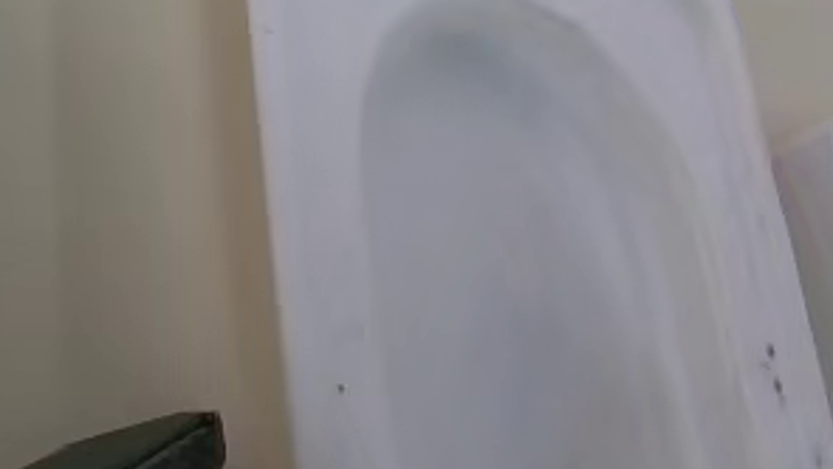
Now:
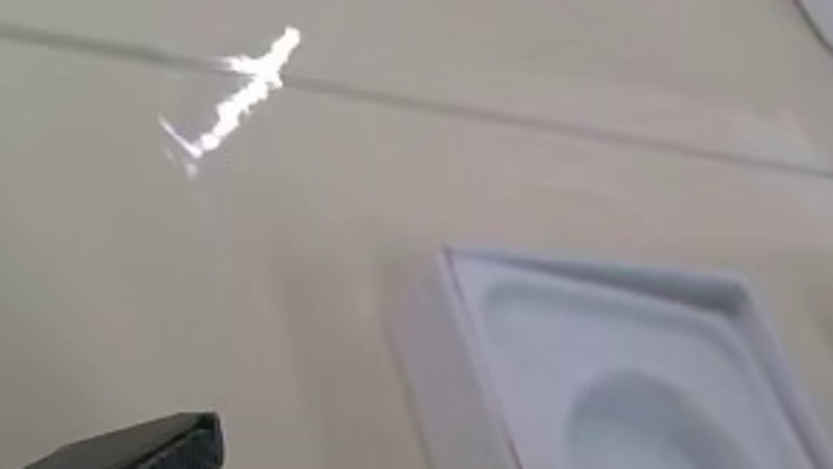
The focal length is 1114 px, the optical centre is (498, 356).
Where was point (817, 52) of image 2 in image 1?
out of view
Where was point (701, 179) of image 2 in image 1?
out of view
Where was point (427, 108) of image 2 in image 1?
out of view
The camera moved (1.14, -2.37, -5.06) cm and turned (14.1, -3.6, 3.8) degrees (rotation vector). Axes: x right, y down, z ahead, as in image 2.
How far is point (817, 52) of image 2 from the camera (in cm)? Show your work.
Same point in image 1: out of view, so can't triangulate
Depth ~ 43.6 cm
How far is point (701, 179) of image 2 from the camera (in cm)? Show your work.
Same point in image 1: out of view, so can't triangulate
Depth ~ 32.6 cm
